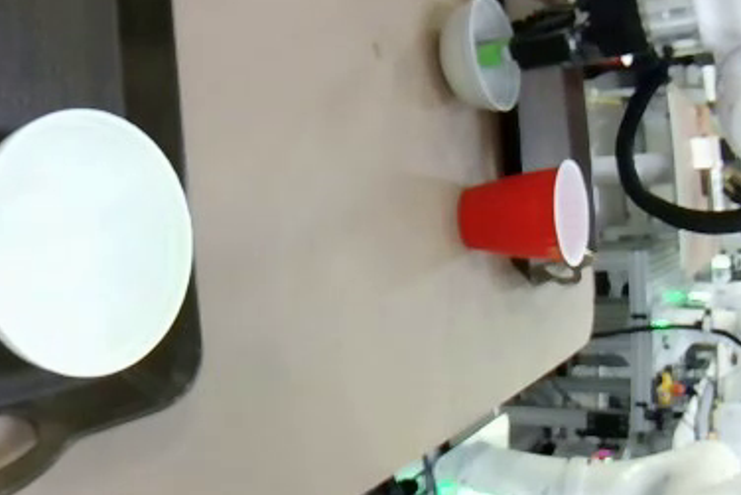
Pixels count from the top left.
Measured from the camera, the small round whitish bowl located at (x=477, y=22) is 649 mm away.
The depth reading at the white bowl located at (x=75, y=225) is 288 mm.
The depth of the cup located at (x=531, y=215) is 623 mm.
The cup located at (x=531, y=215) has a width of 79 mm.
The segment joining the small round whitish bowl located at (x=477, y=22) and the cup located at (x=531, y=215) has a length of 197 mm.
